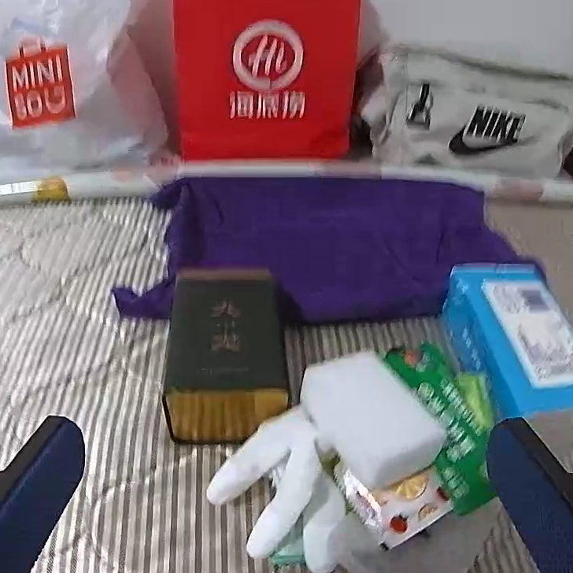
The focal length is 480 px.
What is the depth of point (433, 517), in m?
0.255
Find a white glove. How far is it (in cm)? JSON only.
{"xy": [287, 481], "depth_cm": 26.2}
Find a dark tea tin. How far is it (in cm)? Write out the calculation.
Location: (226, 355)
Edge pixels: (165, 356), (286, 356)
Apparent size = 286 − 165 = 121 px
Physical size ≈ 7.8 cm
Depth = focal length × physical size ÷ apparent size = 480 × 7.8 ÷ 121 = 30.9 cm
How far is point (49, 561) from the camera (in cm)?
24.1
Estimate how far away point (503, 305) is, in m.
0.364
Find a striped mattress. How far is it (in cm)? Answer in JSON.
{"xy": [20, 335], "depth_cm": 38.8}
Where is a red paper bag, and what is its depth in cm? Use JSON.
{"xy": [268, 52], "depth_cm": 54.4}
